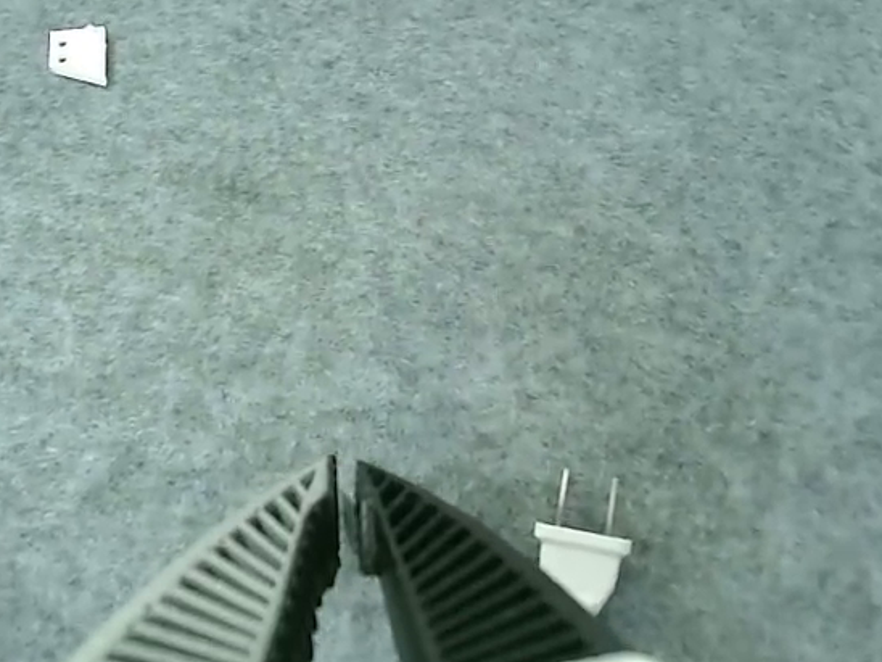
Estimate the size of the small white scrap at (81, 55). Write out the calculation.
True size: about 1.8 cm
Edges: (49, 55), (105, 55)
Apparent size = 105 - 49 = 56 px
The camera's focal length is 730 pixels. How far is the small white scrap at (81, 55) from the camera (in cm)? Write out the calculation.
Depth = focal length * true size / apparent size = 730 * 1.8 / 56 = 23.5 cm
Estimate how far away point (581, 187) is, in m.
0.228
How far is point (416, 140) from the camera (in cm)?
23.1
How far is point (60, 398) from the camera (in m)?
0.190
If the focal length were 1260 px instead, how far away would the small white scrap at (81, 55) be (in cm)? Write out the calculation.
Depth = focal length * true size / apparent size = 1260 * 1.8 / 56 = 40.5 cm
